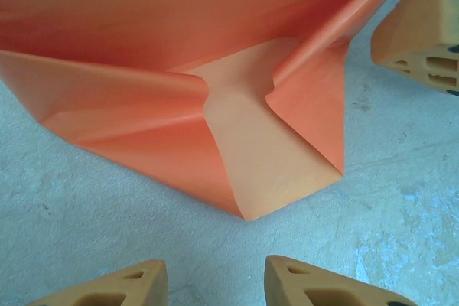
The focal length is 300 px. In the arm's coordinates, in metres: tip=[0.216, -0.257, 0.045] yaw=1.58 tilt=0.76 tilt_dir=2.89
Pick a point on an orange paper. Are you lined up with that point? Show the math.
Orange paper: at (204, 85)
Spot straight below the gripper: (195, 264)
Gap right in the picture ~ -0.001 m
Gap up in the picture ~ 0.071 m
Picture right, in the arm's axes = (cos(yaw), sin(yaw)) = (cos(1.58), sin(1.58)) = (-0.009, 1.000)
Picture up, in the arm's axes = (-sin(yaw), cos(yaw)) = (-1.000, -0.009)
Move = gap right * picture right + gap up * picture up = -0.001 * (-0.009, 1.000) + 0.071 * (-1.000, -0.009) = (-0.071, -0.002) m
Goal = tip + move = (0.216, -0.257) + (-0.071, -0.002) = (0.145, -0.259) m
Length of the move = sqrt((-0.071)**2 + (-0.002)**2) = 0.071 m
Lined up (within 0.02 m)? 0.071 >= 0.02, so no
